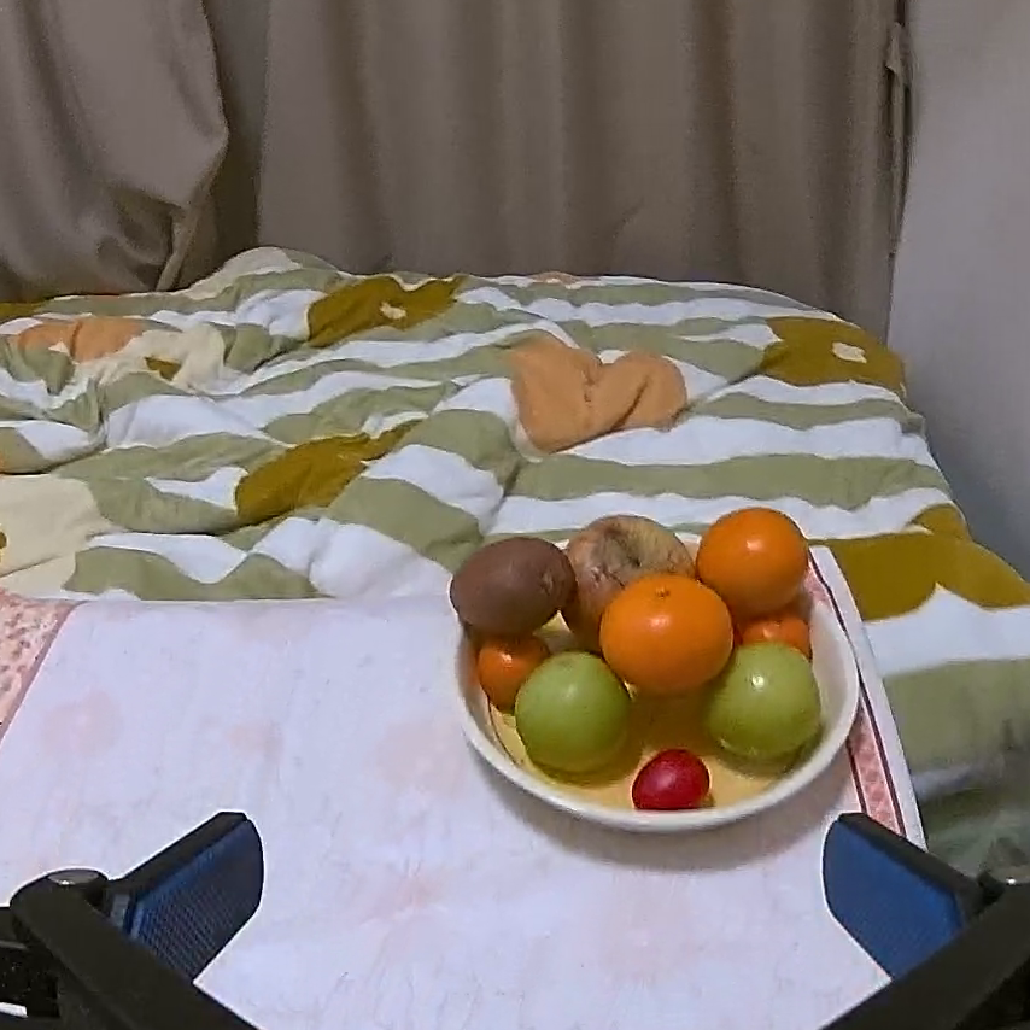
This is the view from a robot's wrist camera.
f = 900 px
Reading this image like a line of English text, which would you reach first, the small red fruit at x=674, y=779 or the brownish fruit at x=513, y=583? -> the brownish fruit
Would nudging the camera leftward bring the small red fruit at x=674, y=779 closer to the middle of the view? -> no
